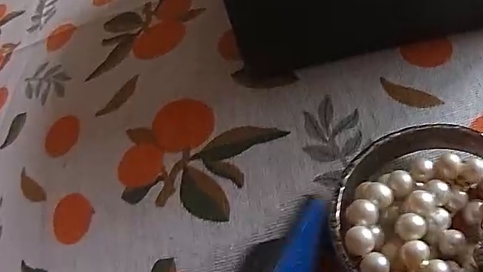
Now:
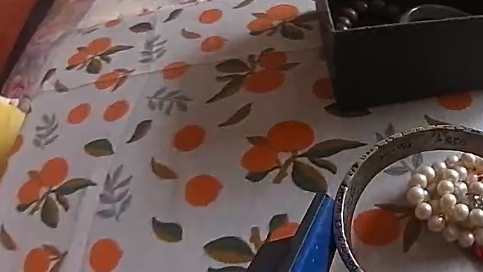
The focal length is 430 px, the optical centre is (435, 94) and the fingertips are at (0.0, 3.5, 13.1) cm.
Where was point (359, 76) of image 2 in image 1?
[274, 20]
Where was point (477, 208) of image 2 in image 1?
[465, 252]
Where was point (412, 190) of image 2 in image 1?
[353, 230]
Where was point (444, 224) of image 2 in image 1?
out of view
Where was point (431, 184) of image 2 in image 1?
[387, 215]
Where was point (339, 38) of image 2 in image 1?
out of view
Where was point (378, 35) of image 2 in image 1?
out of view
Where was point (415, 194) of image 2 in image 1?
[359, 238]
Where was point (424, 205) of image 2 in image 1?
[374, 257]
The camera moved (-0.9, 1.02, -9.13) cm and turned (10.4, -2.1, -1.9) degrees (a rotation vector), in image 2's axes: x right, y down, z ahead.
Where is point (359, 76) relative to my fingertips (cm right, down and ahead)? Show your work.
Match in image 1: (274, 20)
Lens distortion: too large to triangulate
Depth by eye ≈ 23.4 cm
Right of the camera = (x - centre x) * depth / focal length = (359 - 435) * 23.4 / 430 = -4.1 cm
Down from the camera = (y - centre y) * depth / focal length = (76 - 94) * 23.4 / 430 = -1.0 cm
From the fingertips = (right, down, depth) - fingertips = (-4.1, -1.0, 23.4) - (0.0, 3.5, 13.1) = (-4.1, -4.5, 10.3) cm
If I closed now, would that point be between the fingertips? no
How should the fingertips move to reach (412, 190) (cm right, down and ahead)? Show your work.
Match in image 1: (353, 230)
Lens distortion: small
Without the rotation = (353, 230) rotated by (-10.4, 2.1, 1.9) degrees = (357, 318)
Parallax in y = 318 - 190 = 128 px
Pixels from centre = 318 - 94 = 224 px
Depth = (focal length * move down - pixels from centre * move ahead) / parallax = (430 * 1.02 - 224 * (-9.13)) / 128 = (438.6 - (-2045.12)) / 128 = 2483.72 / 128 = 19.4 cm
Right of the camera = (x - centre x) * depth / focal length = (412 - 435) * 19.4 / 430 = -1.0 cm
Down from the camera = (y - centre y) * depth / focal length = (190 - 94) * 19.4 / 430 = 4.3 cm
From the fingertips = (right, down, depth) - fingertips = (-1.0, 4.3, 19.4) - (0.0, 3.5, 13.1) = (-1.0, 0.8, 6.3) cm
If I closed now, would that point be between the fingertips? no
